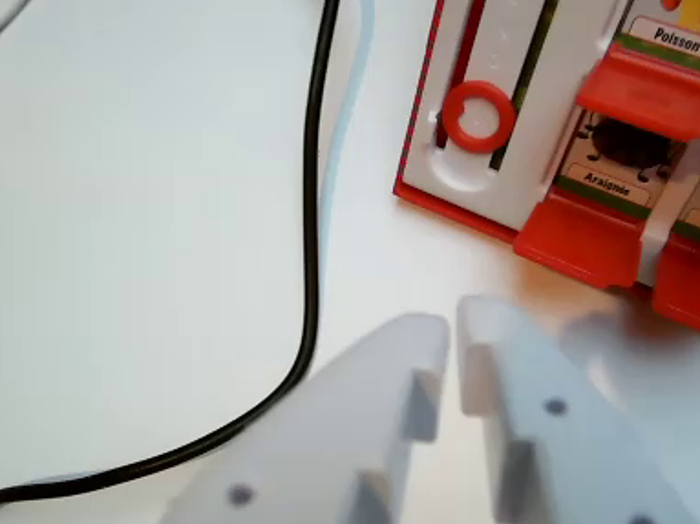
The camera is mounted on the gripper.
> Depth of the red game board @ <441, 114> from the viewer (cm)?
approximately 16.8 centimetres
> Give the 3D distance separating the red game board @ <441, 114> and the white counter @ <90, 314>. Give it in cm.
approximately 12.9 centimetres
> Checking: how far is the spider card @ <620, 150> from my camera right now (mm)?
approximately 155 millimetres
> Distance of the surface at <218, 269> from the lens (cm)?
approximately 20.3 centimetres
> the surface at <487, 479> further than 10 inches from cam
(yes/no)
no
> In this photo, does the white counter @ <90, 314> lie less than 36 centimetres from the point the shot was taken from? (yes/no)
yes
